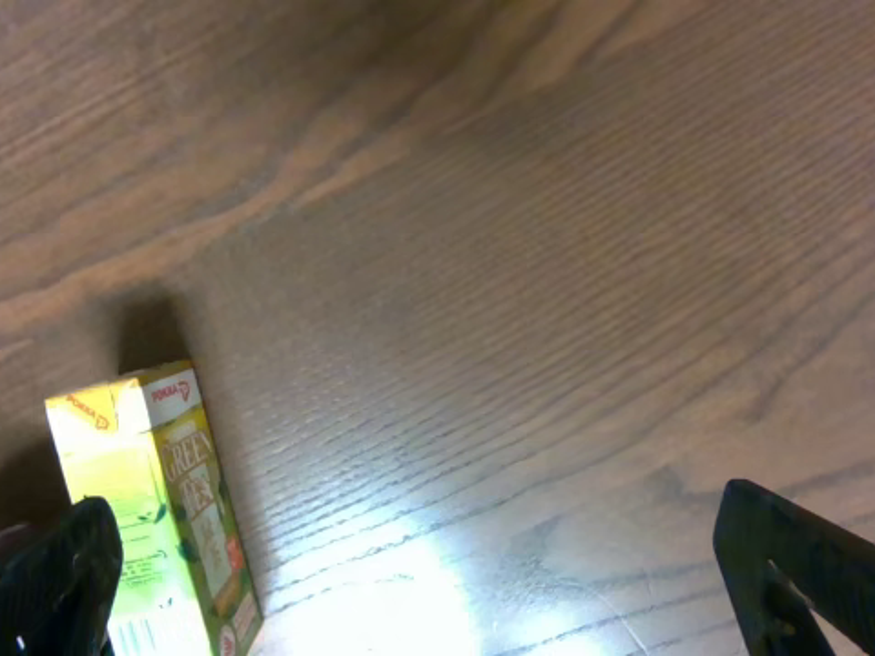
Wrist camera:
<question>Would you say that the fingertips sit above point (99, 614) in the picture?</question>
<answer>Yes.</answer>
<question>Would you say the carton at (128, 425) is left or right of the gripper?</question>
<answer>Left.</answer>
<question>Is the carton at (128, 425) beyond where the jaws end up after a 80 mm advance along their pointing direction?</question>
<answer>Yes.</answer>
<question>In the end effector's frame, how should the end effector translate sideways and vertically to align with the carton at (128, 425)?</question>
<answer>Left: 104 mm and down: 55 mm.</answer>
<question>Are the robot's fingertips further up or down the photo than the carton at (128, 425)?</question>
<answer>Down.</answer>
